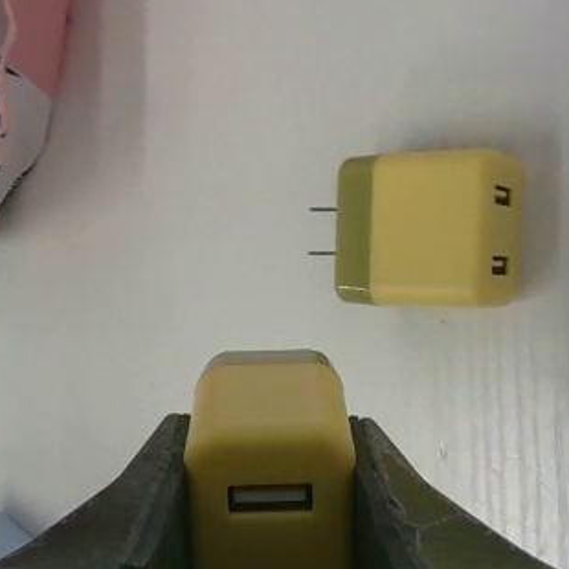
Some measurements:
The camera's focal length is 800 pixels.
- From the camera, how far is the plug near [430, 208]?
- It's about 0.200 m away.
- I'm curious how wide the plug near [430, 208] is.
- My estimate is 0.048 m.
